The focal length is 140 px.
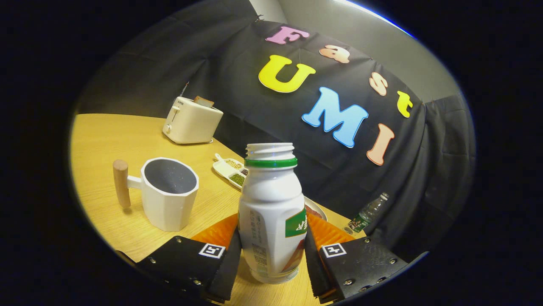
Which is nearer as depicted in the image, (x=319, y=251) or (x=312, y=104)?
(x=319, y=251)

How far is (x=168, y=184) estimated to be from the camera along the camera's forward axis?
0.16 m

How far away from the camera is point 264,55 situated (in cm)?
68.5

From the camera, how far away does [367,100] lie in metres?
0.65

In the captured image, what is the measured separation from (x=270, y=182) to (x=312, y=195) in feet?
2.45

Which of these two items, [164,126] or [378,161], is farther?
[378,161]

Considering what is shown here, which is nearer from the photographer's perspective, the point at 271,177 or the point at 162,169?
the point at 271,177

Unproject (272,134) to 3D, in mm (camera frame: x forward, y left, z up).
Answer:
(748, 11, 147)

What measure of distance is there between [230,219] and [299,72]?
894mm

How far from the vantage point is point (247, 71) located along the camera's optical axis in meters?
0.71

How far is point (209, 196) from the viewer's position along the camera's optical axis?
274mm

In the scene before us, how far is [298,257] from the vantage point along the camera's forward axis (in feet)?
0.32

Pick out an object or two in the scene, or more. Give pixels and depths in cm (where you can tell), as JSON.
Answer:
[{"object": "wooden table", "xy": [106, 140]}, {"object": "white faceted cup", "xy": [169, 197], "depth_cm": 10.7}, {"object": "white toaster", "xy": [191, 120], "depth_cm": 39.1}, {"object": "clear plastic bottle", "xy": [368, 212]}, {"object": "white juice bottle", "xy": [271, 212], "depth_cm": 8.6}]

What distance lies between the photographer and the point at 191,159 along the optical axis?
0.39 m

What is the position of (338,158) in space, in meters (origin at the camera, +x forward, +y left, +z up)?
(0.722, -0.358, 0.001)

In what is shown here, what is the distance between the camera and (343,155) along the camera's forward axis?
71.6 cm

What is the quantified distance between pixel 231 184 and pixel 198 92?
0.83 m

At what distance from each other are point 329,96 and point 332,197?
2.242ft
